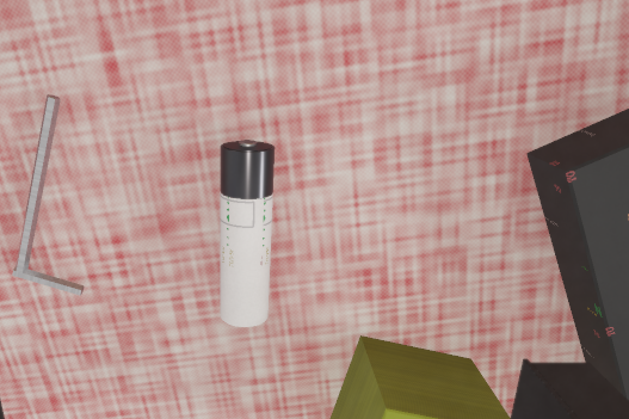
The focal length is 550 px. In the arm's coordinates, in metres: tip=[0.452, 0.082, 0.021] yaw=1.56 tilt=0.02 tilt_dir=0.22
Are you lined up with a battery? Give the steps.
Battery: at (246, 230)
Spot straight below the gripper: (254, 238)
Error right in the picture ~ -0.003 m
Error up in the picture ~ 0.003 m
Picture right, in the arm's axes = (cos(yaw), sin(yaw)) = (cos(1.56), sin(1.56)) = (0.011, 1.000)
Picture up, in the arm's axes = (-sin(yaw), cos(yaw)) = (-1.000, 0.011)
Move = error right * picture right + error up * picture up = -0.003 * (0.011, 1.000) + 0.003 * (-1.000, 0.011) = (-0.003, -0.003) m
Target = tip + move = (0.452, 0.082) + (-0.003, -0.003) = (0.449, 0.079) m
Distance to move = sqrt((-0.003)**2 + (-0.003)**2) = 0.004 m
Lined up (within 0.02 m)? 0.004 < 0.02, so yes
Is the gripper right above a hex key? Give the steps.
Hex key: at (36, 204)
Spot straight below the gripper: (254, 238)
Error right in the picture ~ -0.079 m
Error up in the picture ~ 0.009 m
Picture right, in the arm's axes = (cos(yaw), sin(yaw)) = (cos(1.56), sin(1.56)) = (0.011, 1.000)
Picture up, in the arm's axes = (-sin(yaw), cos(yaw)) = (-1.000, 0.011)
Move = error right * picture right + error up * picture up = -0.079 * (0.011, 1.000) + 0.009 * (-1.000, 0.011) = (-0.010, -0.079) m
Target = tip + move = (0.452, 0.082) + (-0.010, -0.079) = (0.442, 0.003) m
Distance to move = sqrt((-0.010)**2 + (-0.079)**2) = 0.080 m
Lined up (within 0.02 m)? 0.080 >= 0.02, so no
